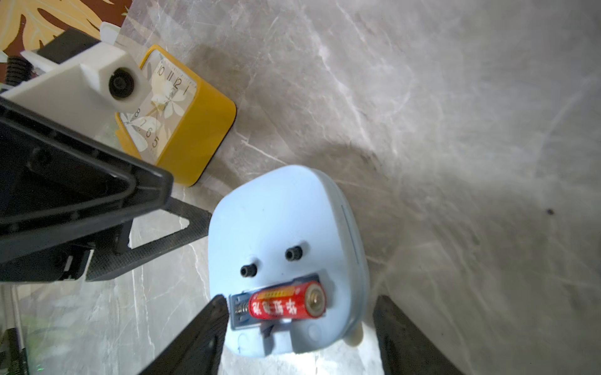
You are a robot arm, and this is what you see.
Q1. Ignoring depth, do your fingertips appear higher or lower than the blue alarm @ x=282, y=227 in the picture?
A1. Lower.

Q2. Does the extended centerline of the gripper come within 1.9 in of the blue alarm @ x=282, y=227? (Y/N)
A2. Y.

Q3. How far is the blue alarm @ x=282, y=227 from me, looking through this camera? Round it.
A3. ~4 in.

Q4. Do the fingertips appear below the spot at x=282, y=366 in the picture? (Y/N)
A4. N.

